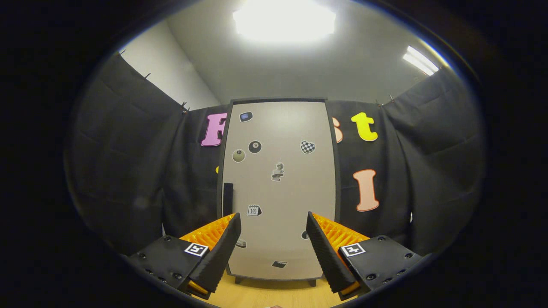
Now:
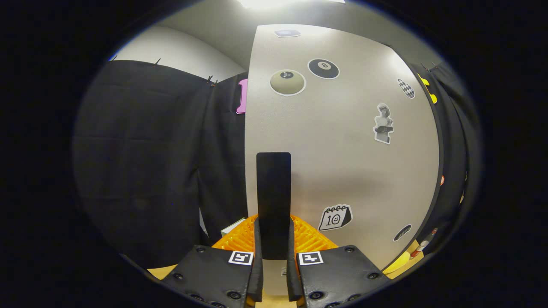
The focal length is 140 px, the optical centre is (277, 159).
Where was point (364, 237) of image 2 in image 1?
[273, 230]
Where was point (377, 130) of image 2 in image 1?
[273, 176]
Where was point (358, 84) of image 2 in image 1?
[271, 150]
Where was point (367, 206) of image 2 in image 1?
[269, 212]
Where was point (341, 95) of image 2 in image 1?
[259, 157]
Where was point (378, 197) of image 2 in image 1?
[276, 208]
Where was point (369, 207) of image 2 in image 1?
[271, 212]
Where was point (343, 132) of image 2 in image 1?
[256, 176]
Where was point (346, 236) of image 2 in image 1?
[260, 228]
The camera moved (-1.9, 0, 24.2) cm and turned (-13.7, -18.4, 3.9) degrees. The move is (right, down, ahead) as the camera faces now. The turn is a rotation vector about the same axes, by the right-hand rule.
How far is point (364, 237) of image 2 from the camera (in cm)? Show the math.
In image 1: (273, 230)
Lens distortion: too large to triangulate
Depth by eye ≈ 16.6 cm
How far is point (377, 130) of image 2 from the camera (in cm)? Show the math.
In image 1: (273, 176)
Lens distortion: too large to triangulate
Depth by eye ≈ 16.6 cm
